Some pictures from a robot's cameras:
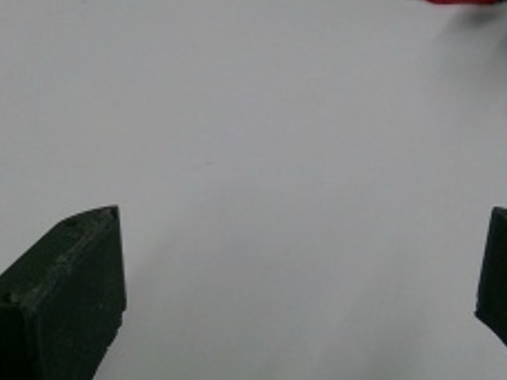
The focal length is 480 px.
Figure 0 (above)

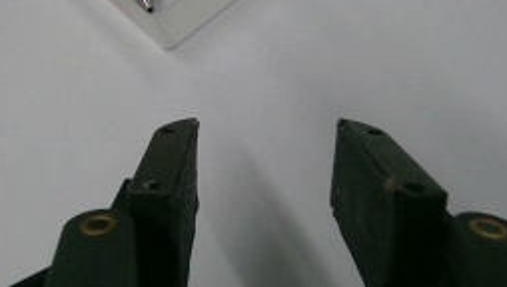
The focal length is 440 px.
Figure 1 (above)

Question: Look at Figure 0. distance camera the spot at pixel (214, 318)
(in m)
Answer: around 0.158 m

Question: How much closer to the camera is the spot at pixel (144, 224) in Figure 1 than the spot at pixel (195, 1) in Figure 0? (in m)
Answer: 0.223 m

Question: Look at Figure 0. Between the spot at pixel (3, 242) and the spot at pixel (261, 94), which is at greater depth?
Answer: the spot at pixel (261, 94)

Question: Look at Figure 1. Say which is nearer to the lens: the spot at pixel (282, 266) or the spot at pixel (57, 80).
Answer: the spot at pixel (282, 266)

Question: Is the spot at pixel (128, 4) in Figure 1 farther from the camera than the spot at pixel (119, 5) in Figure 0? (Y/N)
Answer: N

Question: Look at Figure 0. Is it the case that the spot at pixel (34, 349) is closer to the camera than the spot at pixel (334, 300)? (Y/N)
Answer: Y

